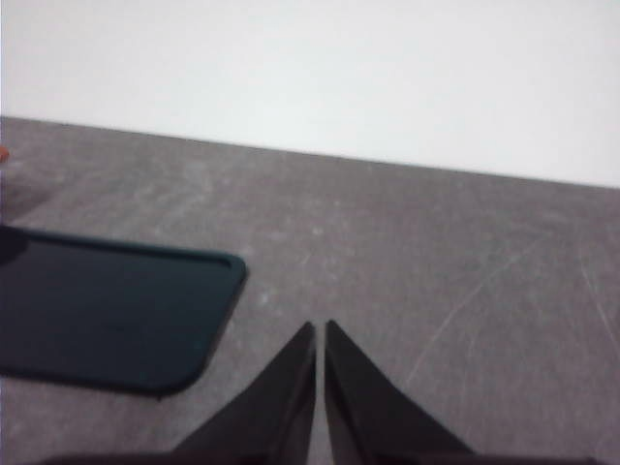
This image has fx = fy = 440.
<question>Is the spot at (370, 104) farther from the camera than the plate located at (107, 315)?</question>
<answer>Yes.</answer>
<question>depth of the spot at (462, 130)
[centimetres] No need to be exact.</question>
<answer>67</answer>
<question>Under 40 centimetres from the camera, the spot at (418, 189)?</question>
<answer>No.</answer>
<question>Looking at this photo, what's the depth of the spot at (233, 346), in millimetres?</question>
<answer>314</answer>
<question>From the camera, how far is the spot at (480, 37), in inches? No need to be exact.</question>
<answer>24</answer>
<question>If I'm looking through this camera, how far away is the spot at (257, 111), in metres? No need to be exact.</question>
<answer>0.69</answer>
